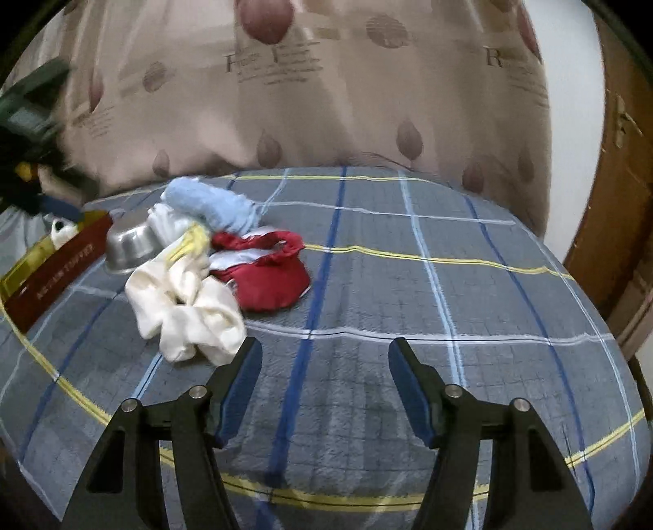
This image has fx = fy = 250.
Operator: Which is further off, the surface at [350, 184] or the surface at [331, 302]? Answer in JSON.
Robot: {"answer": "surface at [350, 184]"}
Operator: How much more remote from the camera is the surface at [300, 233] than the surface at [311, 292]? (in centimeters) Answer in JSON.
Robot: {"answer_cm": 7.5}
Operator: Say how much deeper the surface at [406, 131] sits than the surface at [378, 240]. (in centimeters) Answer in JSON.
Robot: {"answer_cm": 12.3}
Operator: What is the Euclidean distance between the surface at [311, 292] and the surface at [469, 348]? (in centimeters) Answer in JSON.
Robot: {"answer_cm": 12.5}
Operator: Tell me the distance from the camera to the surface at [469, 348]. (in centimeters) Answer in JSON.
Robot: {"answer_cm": 14.7}
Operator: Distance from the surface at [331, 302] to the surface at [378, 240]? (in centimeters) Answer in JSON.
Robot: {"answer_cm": 10.8}
